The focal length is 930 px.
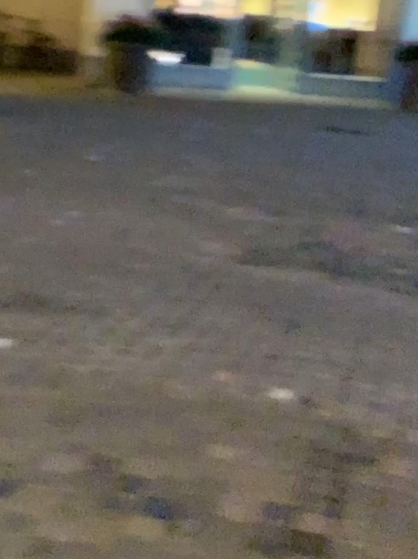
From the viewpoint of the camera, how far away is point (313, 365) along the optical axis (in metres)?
3.60

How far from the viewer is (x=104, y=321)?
3778mm

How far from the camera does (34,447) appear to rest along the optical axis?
2.72m

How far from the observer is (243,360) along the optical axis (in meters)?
3.55

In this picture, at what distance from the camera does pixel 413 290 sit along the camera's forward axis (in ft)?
15.6

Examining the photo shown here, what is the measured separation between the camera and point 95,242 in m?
4.85

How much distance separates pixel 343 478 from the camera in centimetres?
277

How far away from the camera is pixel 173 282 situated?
4.38 metres

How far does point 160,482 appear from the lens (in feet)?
8.63
